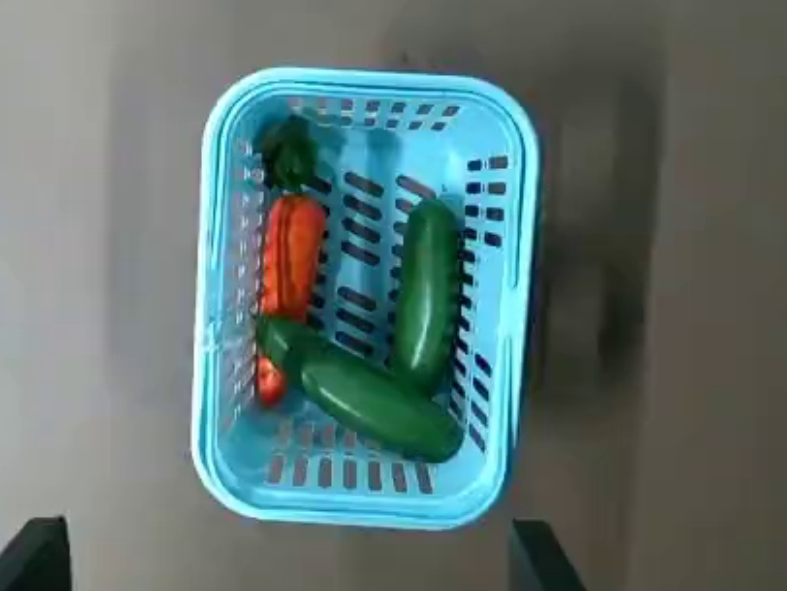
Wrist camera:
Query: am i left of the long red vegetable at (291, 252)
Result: no
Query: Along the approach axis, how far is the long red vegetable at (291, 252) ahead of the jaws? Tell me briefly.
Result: 40.7 centimeters more.
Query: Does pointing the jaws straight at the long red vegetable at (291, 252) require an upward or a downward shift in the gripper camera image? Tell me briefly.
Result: Up from the camera's view.
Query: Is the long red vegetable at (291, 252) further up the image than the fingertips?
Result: Yes.
